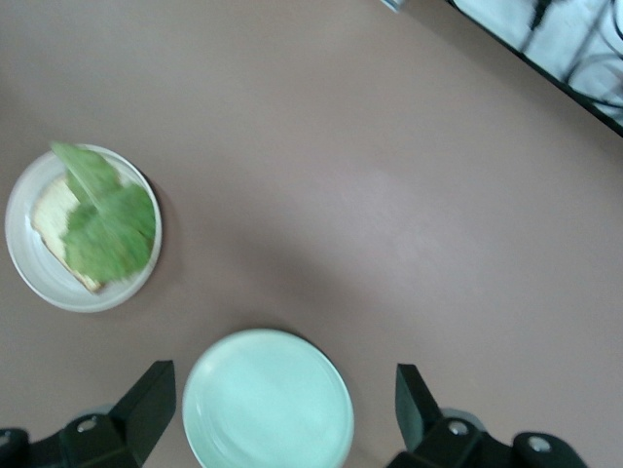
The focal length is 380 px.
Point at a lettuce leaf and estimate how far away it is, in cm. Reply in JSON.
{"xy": [111, 226], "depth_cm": 44.6}
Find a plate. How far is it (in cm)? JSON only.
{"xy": [267, 404], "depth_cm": 45.2}
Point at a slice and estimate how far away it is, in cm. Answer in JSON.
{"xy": [56, 202], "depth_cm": 46.6}
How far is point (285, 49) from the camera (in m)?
0.46
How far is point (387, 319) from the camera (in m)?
0.45
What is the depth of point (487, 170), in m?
0.44
